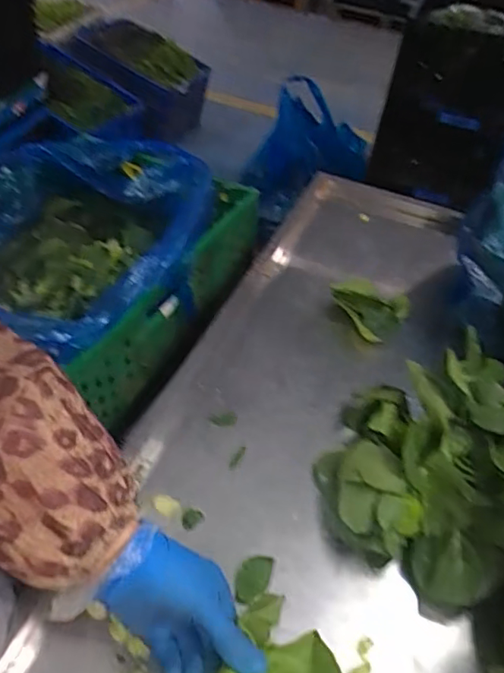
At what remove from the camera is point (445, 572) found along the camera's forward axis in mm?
450

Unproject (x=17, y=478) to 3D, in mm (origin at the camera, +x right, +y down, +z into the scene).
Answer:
(-140, 85, 316)

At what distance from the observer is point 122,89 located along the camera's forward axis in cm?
223.6

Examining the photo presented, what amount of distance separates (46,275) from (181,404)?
358 millimetres

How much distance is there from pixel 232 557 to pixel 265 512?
0.173ft

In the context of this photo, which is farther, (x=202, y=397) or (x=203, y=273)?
(x=203, y=273)

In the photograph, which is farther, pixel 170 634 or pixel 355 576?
pixel 355 576

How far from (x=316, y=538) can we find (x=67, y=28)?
2511mm

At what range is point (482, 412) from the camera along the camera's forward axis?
0.482 metres

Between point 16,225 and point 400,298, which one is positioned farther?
point 16,225

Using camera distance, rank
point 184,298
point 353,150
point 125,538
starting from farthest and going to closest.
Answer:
point 353,150
point 184,298
point 125,538

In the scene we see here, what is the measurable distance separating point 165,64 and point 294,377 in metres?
2.122

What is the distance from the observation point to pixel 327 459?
539 mm

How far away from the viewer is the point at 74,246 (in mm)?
840

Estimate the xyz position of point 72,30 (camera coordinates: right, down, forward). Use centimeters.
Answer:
(-78.4, -133.8, 230.2)

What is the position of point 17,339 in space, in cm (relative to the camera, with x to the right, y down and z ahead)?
(-17.9, 0.2, 40.3)

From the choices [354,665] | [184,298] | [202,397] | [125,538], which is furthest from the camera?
[184,298]

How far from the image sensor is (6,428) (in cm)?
32.1

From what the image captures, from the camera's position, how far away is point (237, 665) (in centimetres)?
33.5

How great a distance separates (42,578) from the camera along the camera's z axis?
0.328 m

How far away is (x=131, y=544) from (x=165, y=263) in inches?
16.52

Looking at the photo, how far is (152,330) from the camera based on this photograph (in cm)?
77.8

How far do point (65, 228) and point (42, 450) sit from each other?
24.52 inches
